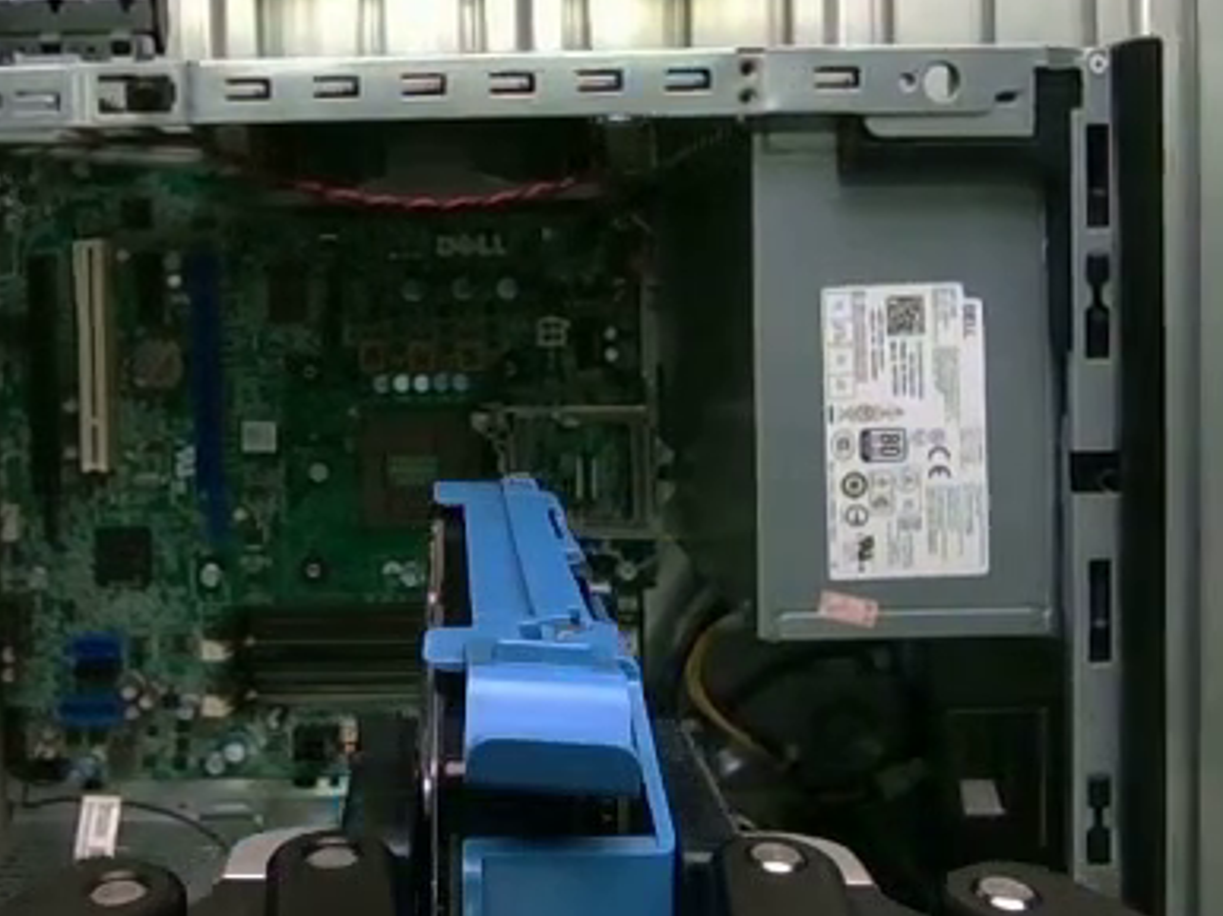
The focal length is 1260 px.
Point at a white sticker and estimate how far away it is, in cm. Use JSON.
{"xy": [901, 347], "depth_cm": 32.8}
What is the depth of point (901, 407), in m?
0.33
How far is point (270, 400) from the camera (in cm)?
47.0
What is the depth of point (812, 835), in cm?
46.8
